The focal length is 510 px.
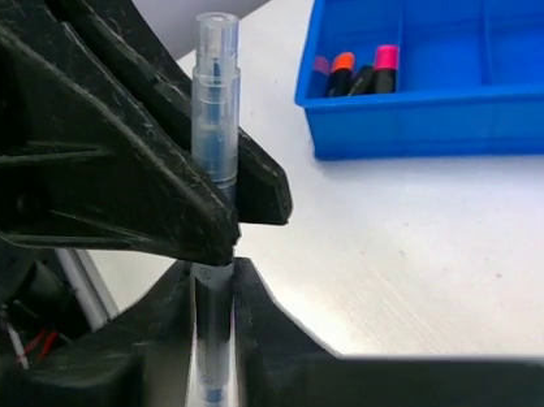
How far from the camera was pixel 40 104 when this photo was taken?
0.125 m

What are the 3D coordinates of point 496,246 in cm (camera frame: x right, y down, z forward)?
(18.7, 3.6, 44.1)

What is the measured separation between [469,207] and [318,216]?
0.135m

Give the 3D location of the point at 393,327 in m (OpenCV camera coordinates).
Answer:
(0.097, 0.100, 0.419)

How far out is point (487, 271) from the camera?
0.430 metres

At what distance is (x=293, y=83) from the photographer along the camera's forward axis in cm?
62.1

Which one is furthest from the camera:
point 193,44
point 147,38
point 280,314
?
point 193,44

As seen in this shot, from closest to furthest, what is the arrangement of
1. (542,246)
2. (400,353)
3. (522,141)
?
(400,353) → (542,246) → (522,141)

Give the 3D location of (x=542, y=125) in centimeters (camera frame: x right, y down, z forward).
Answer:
(23.1, -6.7, 45.5)

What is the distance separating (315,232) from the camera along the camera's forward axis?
0.490m

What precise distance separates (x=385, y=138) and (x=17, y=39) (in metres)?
0.424

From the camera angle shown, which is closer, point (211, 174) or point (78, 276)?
point (211, 174)

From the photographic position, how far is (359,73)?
0.573 meters

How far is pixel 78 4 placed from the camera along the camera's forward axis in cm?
12.5

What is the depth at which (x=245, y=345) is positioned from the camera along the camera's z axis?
0.278 feet

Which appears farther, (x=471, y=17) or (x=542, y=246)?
(x=471, y=17)

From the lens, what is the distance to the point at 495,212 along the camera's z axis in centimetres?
46.0

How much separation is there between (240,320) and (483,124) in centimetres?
42.4

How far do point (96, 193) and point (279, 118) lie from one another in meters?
0.479

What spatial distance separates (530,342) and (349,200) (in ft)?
0.634

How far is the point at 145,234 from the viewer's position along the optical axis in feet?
0.396

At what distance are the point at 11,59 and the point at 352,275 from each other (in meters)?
0.369

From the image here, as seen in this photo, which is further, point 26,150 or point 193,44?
point 193,44
